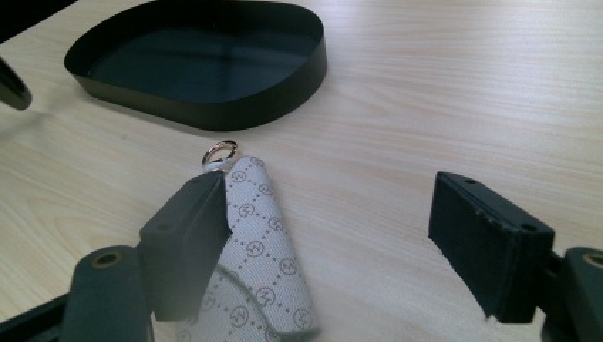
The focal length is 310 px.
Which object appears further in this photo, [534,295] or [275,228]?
[275,228]

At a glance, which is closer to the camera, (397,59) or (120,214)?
(120,214)

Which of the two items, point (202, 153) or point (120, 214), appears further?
point (202, 153)

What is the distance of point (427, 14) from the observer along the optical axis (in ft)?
1.01

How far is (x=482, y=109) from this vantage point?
216 mm

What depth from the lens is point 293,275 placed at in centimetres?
14.2

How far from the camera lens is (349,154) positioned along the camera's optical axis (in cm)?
21.1

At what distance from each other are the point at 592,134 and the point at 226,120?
0.24m

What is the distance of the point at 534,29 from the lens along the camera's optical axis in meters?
0.26

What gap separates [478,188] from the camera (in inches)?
3.24

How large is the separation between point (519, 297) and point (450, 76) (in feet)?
0.71

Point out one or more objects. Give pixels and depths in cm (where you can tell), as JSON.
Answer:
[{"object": "gold ring", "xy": [219, 151]}, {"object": "pouch", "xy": [263, 250], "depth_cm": 14.9}, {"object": "tray", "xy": [205, 64], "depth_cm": 31.6}]

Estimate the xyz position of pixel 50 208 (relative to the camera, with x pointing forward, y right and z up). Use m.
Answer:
(0.229, -0.187, -0.028)

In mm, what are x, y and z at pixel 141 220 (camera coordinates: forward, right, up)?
(207, -107, -33)

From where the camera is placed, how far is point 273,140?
23.3cm

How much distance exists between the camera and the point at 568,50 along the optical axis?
0.24 metres

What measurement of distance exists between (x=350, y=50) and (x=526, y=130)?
161 mm

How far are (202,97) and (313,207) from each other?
160mm
